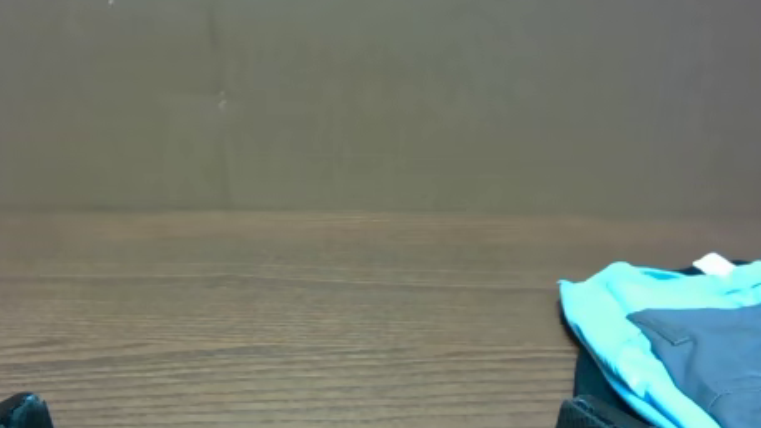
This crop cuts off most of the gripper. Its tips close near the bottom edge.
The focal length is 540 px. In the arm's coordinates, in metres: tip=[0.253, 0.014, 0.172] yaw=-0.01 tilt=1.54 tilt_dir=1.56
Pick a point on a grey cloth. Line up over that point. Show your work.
Grey cloth: at (748, 358)
Where the gripper would land: below the picture
Offset right in the picture ~ 0.281 m
Offset up in the picture ~ 0.202 m
Picture right, in the arm's axes = (cos(yaw), sin(yaw)) = (cos(-0.01), sin(-0.01)) = (1.000, -0.010)
Picture up, in the arm's axes = (-sin(yaw), cos(yaw)) = (0.010, 1.000)
Move = offset right * picture right + offset up * picture up = 0.281 * (1.000, -0.010) + 0.202 * (0.010, 1.000) = (0.283, 0.199) m
New position = tip + move = (0.253, 0.014) + (0.283, 0.199) = (0.536, 0.213) m
Length of the move = sqrt(0.283**2 + 0.199**2) = 0.346 m
Lined up to begin with (within 0.02 m)? 0.346 >= 0.02, so no
